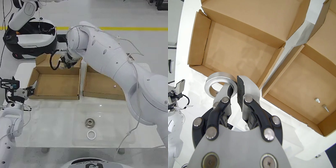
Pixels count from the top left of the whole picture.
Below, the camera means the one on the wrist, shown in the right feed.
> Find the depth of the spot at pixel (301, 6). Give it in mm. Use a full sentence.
Measured from the camera, the spot at pixel (301, 6) is 212 millimetres away.
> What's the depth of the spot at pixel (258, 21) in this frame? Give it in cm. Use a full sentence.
The spot at pixel (258, 21) sits 22.1 centimetres from the camera.
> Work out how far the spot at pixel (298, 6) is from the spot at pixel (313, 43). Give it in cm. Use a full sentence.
The distance separating the spot at pixel (298, 6) and the spot at pixel (313, 43) is roughly 12.2 centimetres.
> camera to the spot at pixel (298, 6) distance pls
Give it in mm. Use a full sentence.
In this image, the depth of the spot at pixel (298, 6) is roughly 219 millimetres.
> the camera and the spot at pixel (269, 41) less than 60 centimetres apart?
yes
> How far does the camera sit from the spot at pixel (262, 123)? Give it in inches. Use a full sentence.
Seen from the camera, the spot at pixel (262, 123) lies at a depth of 2.6 inches.
